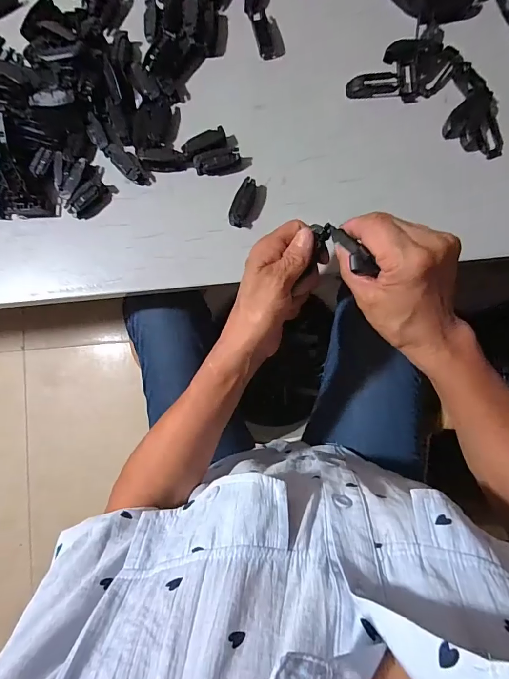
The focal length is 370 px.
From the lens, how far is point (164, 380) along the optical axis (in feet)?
1.55

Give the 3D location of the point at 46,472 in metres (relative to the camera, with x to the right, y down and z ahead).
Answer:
(-0.544, 0.348, 0.935)

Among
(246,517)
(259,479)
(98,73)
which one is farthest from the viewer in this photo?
(98,73)

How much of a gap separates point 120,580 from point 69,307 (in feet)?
2.99

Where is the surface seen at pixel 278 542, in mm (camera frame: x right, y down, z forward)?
(14, 124, 223)

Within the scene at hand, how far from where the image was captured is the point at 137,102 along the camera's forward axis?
401 mm

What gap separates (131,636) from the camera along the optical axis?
0.18 m

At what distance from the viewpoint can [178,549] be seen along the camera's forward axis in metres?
0.23

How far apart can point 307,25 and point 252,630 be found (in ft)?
1.78

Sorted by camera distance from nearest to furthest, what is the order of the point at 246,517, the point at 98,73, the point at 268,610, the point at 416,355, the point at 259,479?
the point at 268,610 → the point at 246,517 → the point at 259,479 → the point at 416,355 → the point at 98,73

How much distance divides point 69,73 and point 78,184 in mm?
107

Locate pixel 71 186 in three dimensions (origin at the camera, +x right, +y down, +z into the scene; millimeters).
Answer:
(-199, -166, 401)

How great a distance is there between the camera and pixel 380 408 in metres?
0.46

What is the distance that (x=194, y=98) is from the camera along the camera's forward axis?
0.42 m

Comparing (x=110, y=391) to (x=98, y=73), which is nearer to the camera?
(x=98, y=73)

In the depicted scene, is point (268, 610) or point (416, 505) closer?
point (268, 610)

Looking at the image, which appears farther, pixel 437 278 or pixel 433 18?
pixel 433 18

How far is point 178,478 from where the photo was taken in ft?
1.08

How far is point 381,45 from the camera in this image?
0.40m

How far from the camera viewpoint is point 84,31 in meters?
0.39

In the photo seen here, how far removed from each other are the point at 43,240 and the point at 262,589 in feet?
1.35

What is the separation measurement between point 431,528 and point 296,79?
1.463ft

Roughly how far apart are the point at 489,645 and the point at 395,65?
1.601 ft
